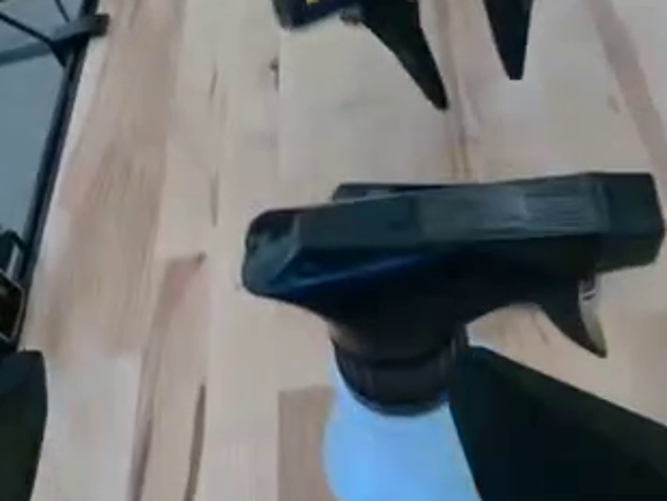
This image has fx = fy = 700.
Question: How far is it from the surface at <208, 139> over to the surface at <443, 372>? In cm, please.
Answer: 39.0 cm

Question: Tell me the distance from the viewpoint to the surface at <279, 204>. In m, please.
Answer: 0.480 m

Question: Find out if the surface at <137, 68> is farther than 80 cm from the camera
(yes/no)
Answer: No

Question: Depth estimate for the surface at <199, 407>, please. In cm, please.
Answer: 40.2 cm

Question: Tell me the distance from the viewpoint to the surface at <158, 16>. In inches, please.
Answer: 25.1 in

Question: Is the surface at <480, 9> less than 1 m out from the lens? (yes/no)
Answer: Yes

